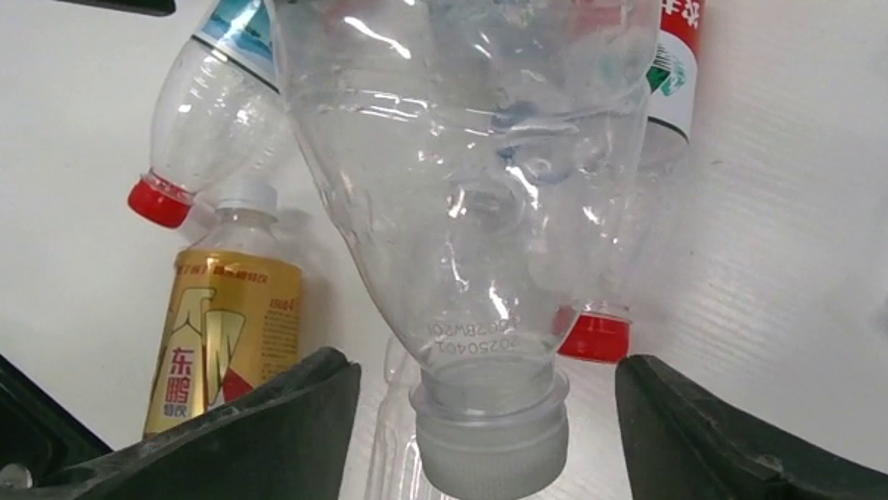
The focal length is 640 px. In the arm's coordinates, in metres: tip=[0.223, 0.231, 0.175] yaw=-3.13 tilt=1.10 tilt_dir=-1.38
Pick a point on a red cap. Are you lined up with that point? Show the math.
Red cap: at (598, 341)
Where the gripper would land if lowered vertically: (484, 364)
Gap right in the image ≈ 0.006 m
Gap up in the image ≈ 0.019 m
Image right, in the arm's axes = (cos(yaw), sin(yaw)) = (cos(-3.13), sin(-3.13)) = (-1.000, -0.012)
Image up, in the arm's axes = (-sin(yaw), cos(yaw)) = (0.012, -1.000)
Move = gap right × image right + gap up × image up = 0.006 × (-1.000, -0.012) + 0.019 × (0.012, -1.000) = (-0.006, -0.019) m
Target = tip + move = (0.223, 0.231) + (-0.006, -0.019) = (0.217, 0.212) m
Length of the move = √((-0.006)² + (-0.019)²) = 0.01992 m
Lined up (within 0.02 m)? 0.01992 < 0.02, so yes
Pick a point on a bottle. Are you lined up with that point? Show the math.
Bottle: at (232, 314)
Where the gripper would land if lowered vertically: (484, 364)
Gap right in the image ≈ -0.168 m
Gap up in the image ≈ 0.034 m
Image right, in the arm's axes = (cos(yaw), sin(yaw)) = (cos(-3.13), sin(-3.13)) = (-1.000, -0.012)
Image up, in the arm's axes = (-sin(yaw), cos(yaw)) = (0.012, -1.000)
Move = gap right × image right + gap up × image up = -0.168 × (-1.000, -0.012) + 0.034 × (0.012, -1.000) = (0.168, -0.032) m
Target = tip + move = (0.223, 0.231) + (0.168, -0.032) = (0.391, 0.199) m
Length of the move = √(0.168² + (-0.032)²) = 0.171 m
Lined up (within 0.02 m)? 0.171 ≥ 0.02, so no
